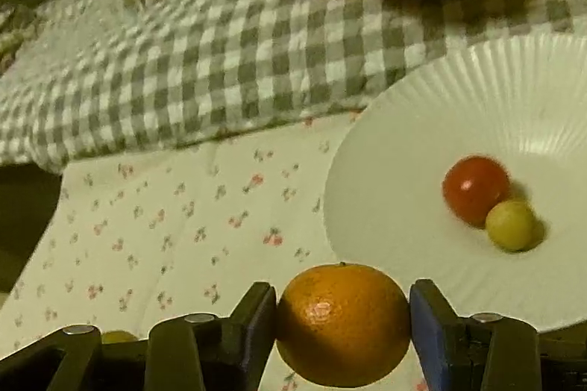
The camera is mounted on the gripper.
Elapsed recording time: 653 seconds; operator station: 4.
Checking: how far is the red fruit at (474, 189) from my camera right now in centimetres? 28.5 cm
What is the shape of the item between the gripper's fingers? It is round and slightly flattened.
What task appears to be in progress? The gripper appears to be moving an orange fruit, possibly to place it on the white plate.
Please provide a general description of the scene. A dark gripper holds an orange fruit above a pale cloth with a small reddish floral print. To the right is a white plate with a fluted rim, holding a round red item and a smaller yellow-green one. A checkered fabric lies across the top of the view.
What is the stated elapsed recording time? 653 seconds
